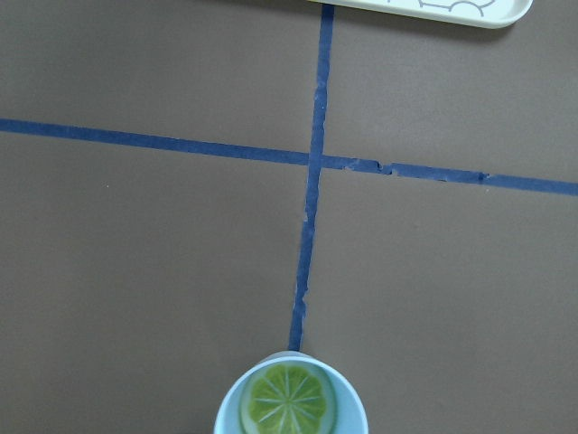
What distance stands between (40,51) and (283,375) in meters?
0.304

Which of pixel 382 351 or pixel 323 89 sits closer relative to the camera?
pixel 382 351

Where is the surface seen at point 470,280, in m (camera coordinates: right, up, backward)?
(0.131, -0.048, -0.305)

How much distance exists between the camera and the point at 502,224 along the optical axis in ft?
1.025

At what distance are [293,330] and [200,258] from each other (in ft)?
0.278

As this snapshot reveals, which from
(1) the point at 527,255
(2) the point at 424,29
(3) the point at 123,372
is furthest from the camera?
(2) the point at 424,29

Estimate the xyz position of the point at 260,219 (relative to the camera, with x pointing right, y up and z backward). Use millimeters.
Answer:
(-22, -3, -307)

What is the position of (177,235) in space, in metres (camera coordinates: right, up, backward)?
(-0.082, -0.014, -0.303)

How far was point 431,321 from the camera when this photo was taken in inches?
11.78

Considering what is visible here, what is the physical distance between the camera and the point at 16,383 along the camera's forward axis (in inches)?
11.20

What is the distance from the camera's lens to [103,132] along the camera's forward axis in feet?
1.026

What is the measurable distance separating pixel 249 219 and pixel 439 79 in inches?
7.29

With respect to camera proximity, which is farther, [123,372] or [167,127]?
[167,127]

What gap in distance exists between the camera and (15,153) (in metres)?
0.309

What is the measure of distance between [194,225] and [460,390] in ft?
0.727

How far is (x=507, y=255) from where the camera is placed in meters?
0.309

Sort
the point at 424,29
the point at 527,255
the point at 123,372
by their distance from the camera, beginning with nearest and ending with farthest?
the point at 123,372 → the point at 527,255 → the point at 424,29

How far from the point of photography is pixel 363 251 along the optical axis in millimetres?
305

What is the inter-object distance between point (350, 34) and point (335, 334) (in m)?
0.232

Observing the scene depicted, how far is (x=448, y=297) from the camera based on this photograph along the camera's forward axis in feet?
0.992

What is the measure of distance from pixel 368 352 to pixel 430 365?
0.146 ft

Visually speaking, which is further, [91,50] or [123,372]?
[91,50]

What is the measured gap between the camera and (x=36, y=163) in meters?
0.308
